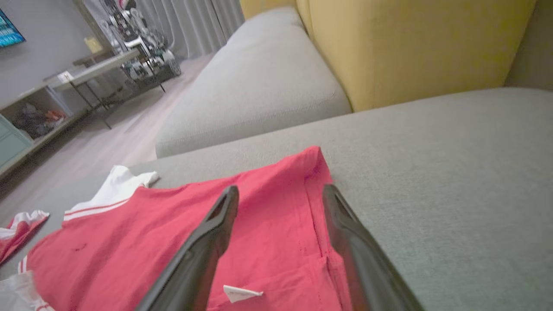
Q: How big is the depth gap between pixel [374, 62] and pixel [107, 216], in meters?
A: 0.106 m.
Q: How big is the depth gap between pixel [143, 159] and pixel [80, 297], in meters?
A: 1.060 m.
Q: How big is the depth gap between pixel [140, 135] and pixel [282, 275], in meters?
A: 1.405 m.
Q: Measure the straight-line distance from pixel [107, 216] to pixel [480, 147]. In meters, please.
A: 0.492 m.
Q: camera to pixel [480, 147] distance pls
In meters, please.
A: 0.232 m.
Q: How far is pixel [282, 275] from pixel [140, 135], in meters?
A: 1.779 m.
